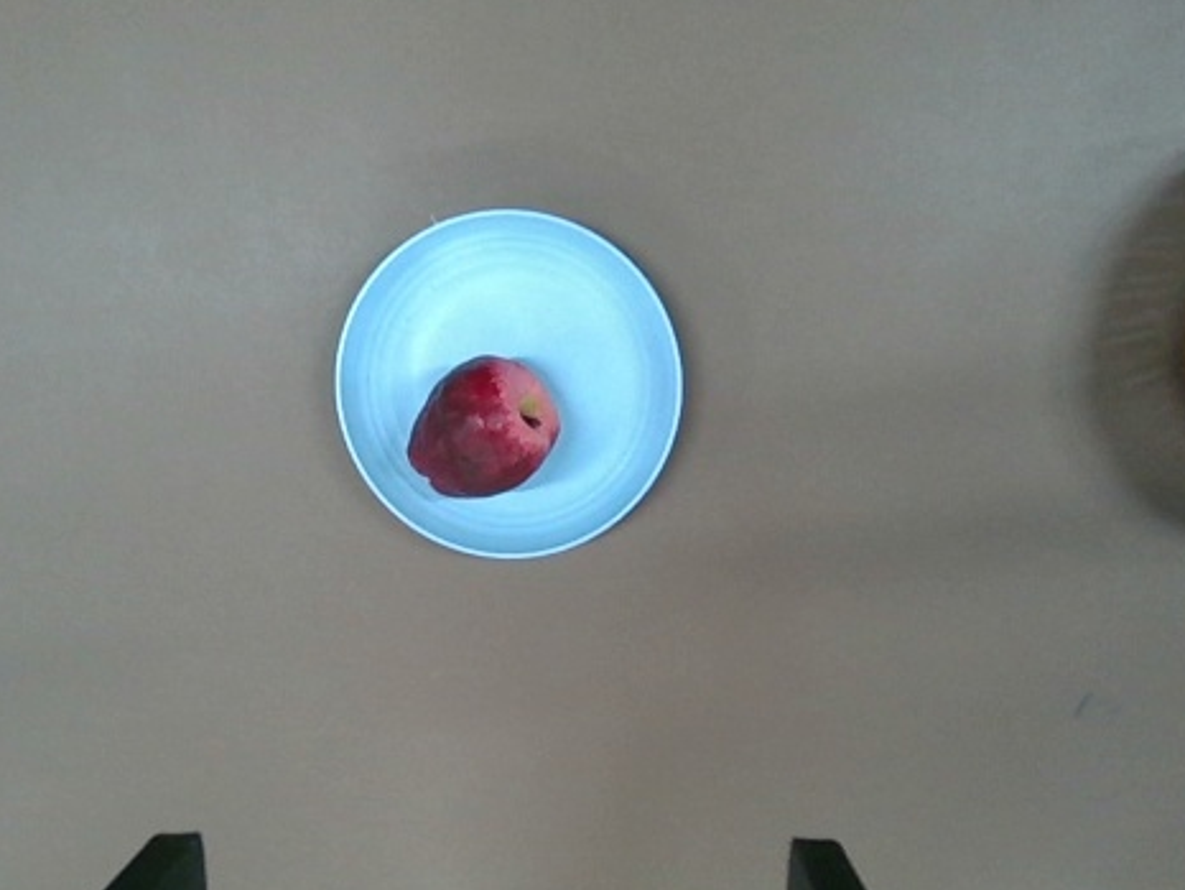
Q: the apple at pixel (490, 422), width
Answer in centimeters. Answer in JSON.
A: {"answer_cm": 8.2}
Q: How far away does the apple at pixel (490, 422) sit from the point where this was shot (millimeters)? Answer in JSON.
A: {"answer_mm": 528}
